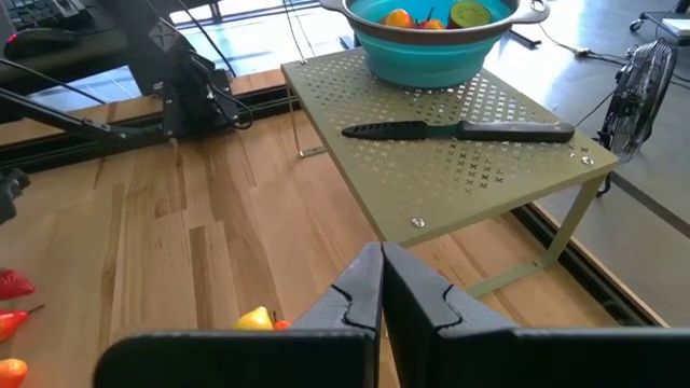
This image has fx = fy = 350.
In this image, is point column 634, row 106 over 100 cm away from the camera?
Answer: Yes.
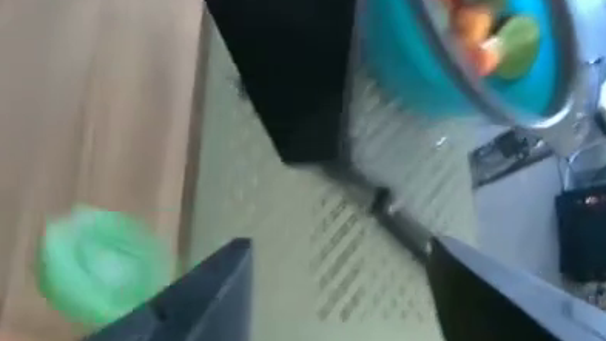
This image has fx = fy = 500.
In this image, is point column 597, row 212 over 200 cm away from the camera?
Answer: Yes.
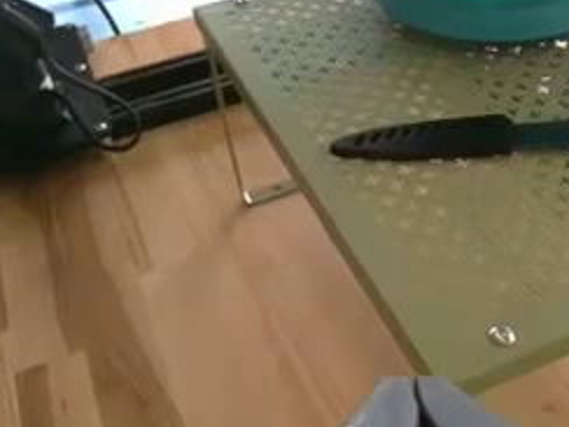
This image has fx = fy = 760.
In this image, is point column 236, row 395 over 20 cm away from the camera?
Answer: Yes.
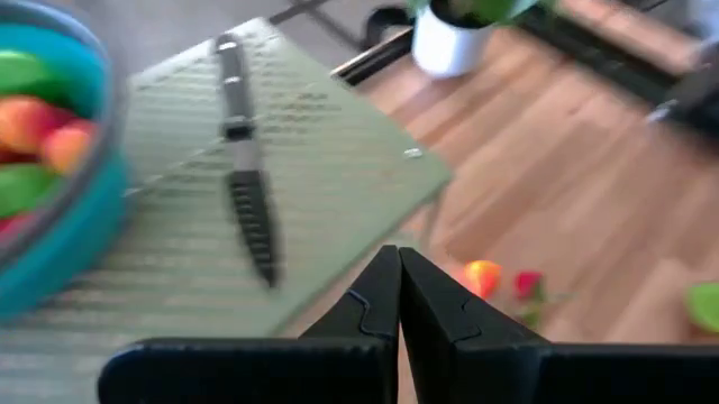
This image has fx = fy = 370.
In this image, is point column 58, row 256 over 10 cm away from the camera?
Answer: Yes.
